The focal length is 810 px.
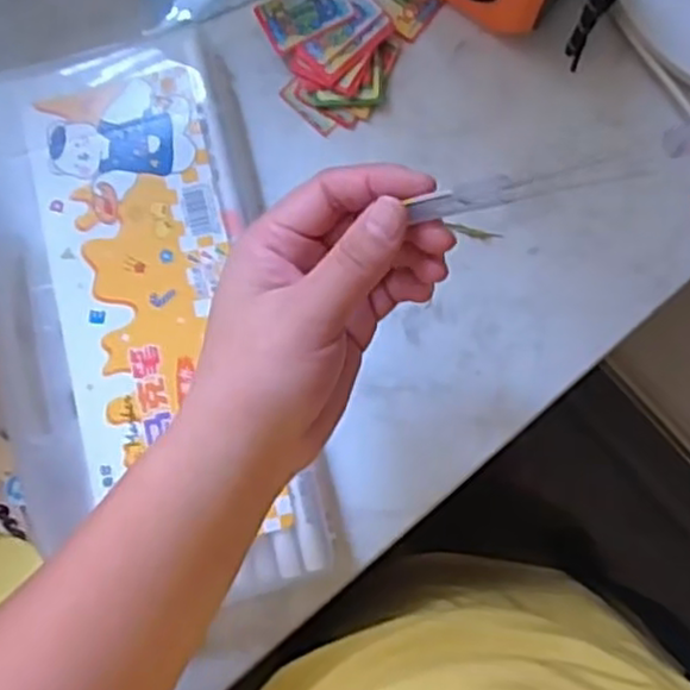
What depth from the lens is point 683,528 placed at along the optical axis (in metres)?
1.16

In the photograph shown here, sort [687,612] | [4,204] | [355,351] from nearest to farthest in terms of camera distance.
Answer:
[355,351] → [4,204] → [687,612]

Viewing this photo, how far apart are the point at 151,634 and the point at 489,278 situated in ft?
0.77

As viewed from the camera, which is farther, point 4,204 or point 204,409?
point 4,204

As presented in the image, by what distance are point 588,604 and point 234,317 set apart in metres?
0.28

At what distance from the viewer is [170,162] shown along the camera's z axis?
41.0 cm

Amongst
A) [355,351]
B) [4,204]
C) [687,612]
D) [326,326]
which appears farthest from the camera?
[687,612]

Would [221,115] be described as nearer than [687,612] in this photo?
Yes

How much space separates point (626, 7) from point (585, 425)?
2.820 ft

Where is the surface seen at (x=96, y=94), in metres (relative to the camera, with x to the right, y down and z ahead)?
(-0.131, -0.132, 0.415)

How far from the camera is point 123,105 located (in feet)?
1.35

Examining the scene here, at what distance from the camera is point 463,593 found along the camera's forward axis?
0.46 metres

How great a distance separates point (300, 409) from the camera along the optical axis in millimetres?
292

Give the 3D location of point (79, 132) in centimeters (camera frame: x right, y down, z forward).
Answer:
(-13.8, -11.1, 41.1)

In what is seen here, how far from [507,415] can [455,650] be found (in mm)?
114

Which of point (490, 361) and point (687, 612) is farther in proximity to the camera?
point (687, 612)

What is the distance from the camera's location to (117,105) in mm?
413

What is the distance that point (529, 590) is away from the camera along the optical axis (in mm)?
478

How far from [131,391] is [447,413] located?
16.0 centimetres

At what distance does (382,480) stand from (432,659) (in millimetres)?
90

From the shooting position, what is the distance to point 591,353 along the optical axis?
42.4 centimetres

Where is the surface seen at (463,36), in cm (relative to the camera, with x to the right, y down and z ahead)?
(6.6, -17.2, 43.2)

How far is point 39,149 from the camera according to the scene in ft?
1.35
